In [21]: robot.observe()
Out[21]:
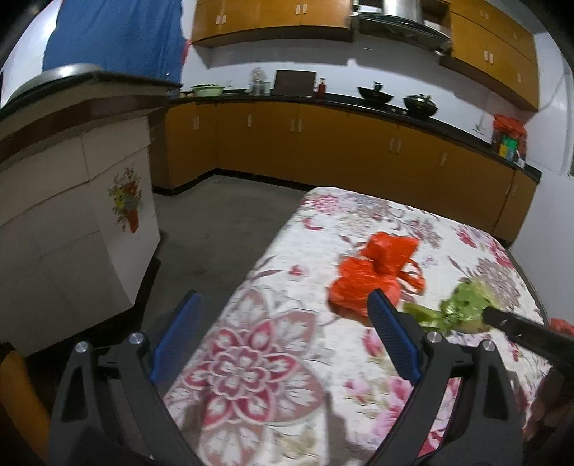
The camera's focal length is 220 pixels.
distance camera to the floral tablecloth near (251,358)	172 mm
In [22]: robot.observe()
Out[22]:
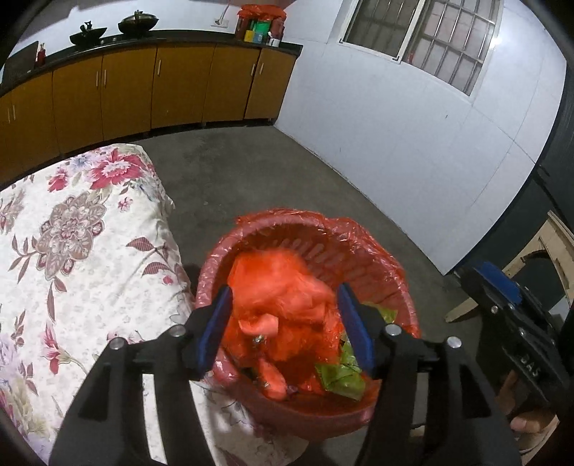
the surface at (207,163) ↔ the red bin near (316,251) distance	1153 mm
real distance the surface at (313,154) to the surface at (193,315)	1828 mm
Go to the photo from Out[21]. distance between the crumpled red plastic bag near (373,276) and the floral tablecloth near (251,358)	149 mm
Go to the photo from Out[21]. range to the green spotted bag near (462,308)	202 mm
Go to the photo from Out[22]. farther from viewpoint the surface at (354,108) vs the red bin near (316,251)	the surface at (354,108)
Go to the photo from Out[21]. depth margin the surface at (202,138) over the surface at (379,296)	1553 mm
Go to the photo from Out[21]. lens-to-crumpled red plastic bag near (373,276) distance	221 mm
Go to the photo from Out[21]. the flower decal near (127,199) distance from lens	558 mm
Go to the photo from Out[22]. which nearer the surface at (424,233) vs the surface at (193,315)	the surface at (193,315)
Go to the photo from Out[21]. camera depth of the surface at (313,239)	341 mm
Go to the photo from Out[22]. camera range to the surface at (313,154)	1753 mm
